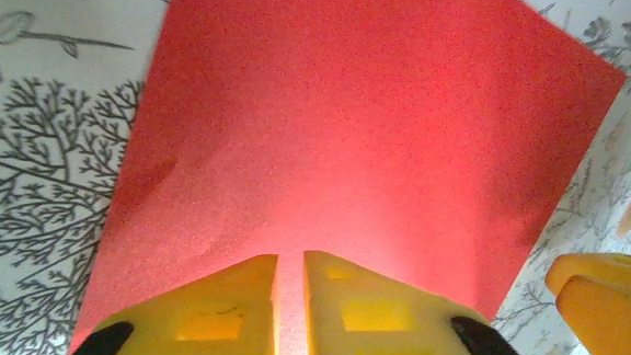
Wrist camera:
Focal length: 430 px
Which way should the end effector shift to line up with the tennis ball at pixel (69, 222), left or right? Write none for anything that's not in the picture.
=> none
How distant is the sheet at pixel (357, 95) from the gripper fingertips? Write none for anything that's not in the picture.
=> 4.3 cm.
